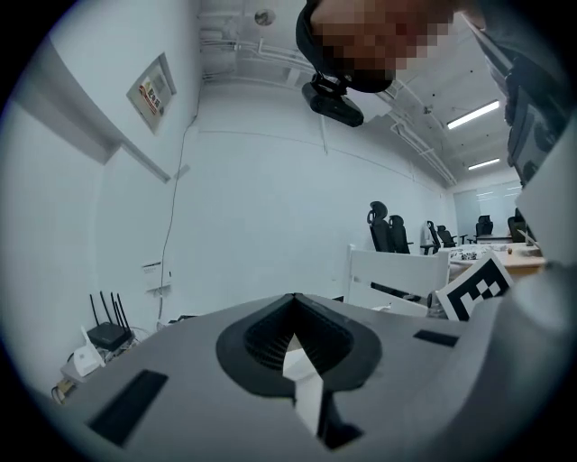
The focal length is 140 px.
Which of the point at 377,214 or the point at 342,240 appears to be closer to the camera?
the point at 377,214

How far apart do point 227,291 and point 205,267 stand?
0.309 meters

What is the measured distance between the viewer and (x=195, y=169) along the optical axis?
3.735 ft

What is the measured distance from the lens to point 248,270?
1254mm

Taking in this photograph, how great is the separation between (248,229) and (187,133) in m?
1.250

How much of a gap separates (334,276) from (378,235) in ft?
2.381

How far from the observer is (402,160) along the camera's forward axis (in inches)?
86.84

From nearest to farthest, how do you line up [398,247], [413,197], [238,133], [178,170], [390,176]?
[178,170] < [238,133] < [398,247] < [390,176] < [413,197]

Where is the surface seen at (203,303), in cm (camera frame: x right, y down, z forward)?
(-83.6, 71.5, 109.6)

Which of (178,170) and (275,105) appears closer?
(178,170)

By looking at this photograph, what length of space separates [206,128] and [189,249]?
4.289 ft

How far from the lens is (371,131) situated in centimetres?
193.2

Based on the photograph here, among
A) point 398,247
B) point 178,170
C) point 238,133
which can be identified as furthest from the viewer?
point 398,247

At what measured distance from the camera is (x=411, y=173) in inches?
90.14

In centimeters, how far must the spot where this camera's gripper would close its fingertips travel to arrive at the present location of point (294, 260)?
131.1

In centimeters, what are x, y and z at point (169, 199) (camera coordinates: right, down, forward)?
(-112.8, -27.9, 101.6)

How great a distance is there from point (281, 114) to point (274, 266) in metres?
1.843

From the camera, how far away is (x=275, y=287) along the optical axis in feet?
4.330

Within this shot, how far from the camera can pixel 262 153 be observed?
135.2 centimetres

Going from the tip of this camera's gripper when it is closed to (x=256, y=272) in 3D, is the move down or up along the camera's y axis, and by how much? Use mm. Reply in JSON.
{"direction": "down", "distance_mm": 359}

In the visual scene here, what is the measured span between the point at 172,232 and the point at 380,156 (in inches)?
121.74

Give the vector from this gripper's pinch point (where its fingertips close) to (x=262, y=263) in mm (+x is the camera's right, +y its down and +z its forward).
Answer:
(-273, 282, 1189)

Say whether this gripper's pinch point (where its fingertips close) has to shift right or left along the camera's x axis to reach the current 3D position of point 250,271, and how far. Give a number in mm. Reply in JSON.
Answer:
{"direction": "left", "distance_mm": 391}

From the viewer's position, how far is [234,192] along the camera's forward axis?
1253 mm

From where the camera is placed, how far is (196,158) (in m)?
1.143

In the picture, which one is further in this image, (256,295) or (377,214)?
(256,295)

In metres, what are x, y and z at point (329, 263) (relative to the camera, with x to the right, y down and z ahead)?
(0.457, 0.396, 1.516)
